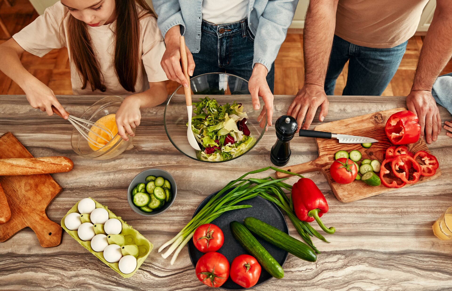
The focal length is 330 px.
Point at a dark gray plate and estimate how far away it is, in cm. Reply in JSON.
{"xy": [233, 245], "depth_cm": 79.6}
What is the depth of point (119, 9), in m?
0.919
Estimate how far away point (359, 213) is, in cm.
82.9
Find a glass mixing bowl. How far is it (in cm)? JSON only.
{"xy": [215, 91], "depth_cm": 96.0}
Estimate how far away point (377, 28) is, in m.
1.050
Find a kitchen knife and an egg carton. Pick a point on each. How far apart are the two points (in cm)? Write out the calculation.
Kitchen knife: pixel (337, 136), depth ≈ 88.9 cm
Egg carton: pixel (128, 237), depth ≈ 77.1 cm
Offset in the image plane ≈ 58.7 cm
Depth offset = 88.9 − 77.1 = 11.8 cm
Distance = √(offset in the image plane² + depth offset²) = √(58.7² + 11.8²) = 59.9 cm
